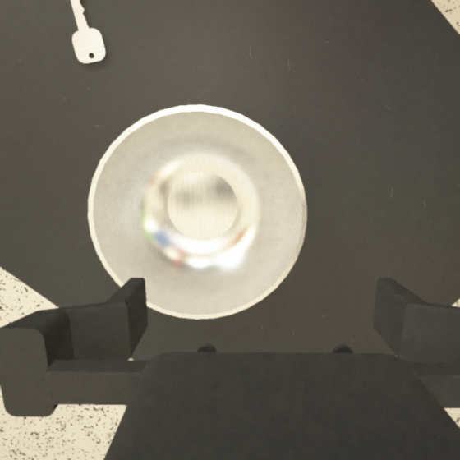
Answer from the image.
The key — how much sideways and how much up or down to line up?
left by 113 mm and up by 137 mm
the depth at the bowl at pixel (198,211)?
257 mm
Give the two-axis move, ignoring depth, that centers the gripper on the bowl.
left by 40 mm and up by 15 mm
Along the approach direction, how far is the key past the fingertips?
124 mm
